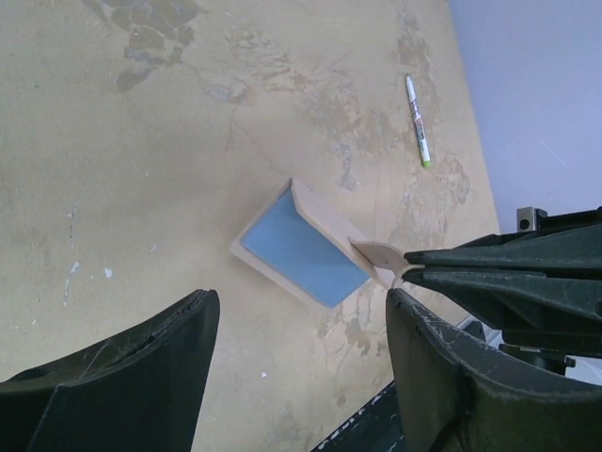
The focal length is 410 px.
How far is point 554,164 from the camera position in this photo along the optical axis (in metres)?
0.628

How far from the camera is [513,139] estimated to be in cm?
66.4

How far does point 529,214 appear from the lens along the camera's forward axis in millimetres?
220

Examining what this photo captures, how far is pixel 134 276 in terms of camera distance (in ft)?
1.021

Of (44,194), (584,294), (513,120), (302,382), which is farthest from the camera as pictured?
(513,120)

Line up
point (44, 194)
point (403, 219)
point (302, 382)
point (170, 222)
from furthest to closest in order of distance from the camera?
point (403, 219)
point (302, 382)
point (170, 222)
point (44, 194)

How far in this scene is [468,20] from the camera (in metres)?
0.666

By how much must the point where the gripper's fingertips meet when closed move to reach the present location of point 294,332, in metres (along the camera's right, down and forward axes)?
(-0.006, 0.079, 0.251)

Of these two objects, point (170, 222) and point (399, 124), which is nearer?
point (170, 222)

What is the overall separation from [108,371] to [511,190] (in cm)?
74.0

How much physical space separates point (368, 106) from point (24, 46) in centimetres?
35.2

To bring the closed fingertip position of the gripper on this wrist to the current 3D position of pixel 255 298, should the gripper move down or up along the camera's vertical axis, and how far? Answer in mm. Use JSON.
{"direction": "down", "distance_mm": 40}

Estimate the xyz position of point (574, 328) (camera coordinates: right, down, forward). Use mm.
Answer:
(128, 48, 180)

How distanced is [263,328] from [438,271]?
238mm

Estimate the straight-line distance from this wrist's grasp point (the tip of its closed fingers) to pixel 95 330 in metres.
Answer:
0.210

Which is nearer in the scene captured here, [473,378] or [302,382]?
[473,378]

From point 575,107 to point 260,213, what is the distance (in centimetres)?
52.2

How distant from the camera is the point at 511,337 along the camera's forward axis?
0.675 feet

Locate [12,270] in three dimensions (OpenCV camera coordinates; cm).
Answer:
(-18.4, 2.9, 26.6)

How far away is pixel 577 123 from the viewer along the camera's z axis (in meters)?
0.590

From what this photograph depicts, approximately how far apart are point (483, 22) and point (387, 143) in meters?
0.325

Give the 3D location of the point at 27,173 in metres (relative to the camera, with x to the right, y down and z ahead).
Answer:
(-0.181, -0.035, 0.276)

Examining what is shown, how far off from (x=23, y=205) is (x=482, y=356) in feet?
0.964

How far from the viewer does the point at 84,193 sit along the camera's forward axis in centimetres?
29.6

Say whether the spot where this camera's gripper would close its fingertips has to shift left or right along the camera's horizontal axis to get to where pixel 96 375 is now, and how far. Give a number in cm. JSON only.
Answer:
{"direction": "left", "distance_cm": 3.6}

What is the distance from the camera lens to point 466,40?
677mm

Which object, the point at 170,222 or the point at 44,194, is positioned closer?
the point at 44,194
